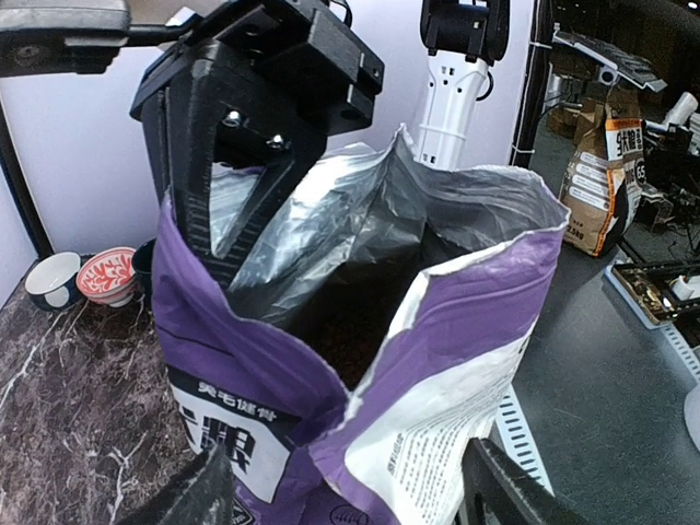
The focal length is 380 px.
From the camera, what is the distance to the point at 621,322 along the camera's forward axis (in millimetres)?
483

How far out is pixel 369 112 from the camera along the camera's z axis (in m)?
0.136

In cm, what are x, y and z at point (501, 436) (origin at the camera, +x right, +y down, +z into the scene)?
(17.8, 19.1, 36.1)

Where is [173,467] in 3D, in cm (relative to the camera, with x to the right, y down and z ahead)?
(-17.8, 21.7, 33.4)

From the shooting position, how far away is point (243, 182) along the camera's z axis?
0.143 metres

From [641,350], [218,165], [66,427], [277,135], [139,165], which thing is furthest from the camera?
[139,165]

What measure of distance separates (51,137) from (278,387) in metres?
0.746

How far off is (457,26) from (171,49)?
33.0 cm

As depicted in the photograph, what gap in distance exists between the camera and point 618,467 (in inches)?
12.04

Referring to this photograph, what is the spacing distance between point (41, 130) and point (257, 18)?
72.3 centimetres

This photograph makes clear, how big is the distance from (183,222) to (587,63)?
74.2 centimetres

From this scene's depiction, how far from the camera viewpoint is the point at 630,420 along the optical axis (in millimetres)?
351

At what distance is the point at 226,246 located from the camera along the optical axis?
0.131m

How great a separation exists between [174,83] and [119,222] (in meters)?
0.687

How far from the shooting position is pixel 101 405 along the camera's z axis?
383mm

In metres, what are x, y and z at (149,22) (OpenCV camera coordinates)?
(-0.067, -0.085, 0.101)

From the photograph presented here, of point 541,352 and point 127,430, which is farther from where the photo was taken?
point 541,352

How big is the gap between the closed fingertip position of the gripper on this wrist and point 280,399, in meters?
0.028

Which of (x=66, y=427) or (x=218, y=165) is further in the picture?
(x=66, y=427)

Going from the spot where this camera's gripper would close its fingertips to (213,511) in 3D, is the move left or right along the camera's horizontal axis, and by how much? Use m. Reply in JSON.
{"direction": "left", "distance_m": 0.028}

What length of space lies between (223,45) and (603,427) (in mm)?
514

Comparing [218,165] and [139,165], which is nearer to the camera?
[218,165]

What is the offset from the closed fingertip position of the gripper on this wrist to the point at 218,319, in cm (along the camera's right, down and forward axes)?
(-3.7, -3.8, 0.9)

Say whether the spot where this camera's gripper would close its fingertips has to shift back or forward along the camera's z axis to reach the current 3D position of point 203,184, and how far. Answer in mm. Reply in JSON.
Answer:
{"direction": "forward", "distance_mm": 24}

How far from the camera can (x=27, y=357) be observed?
16.75 inches

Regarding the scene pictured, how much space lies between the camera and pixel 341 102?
0.417 ft

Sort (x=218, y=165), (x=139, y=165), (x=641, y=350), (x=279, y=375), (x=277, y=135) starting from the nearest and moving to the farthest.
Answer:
(x=279, y=375)
(x=277, y=135)
(x=218, y=165)
(x=641, y=350)
(x=139, y=165)
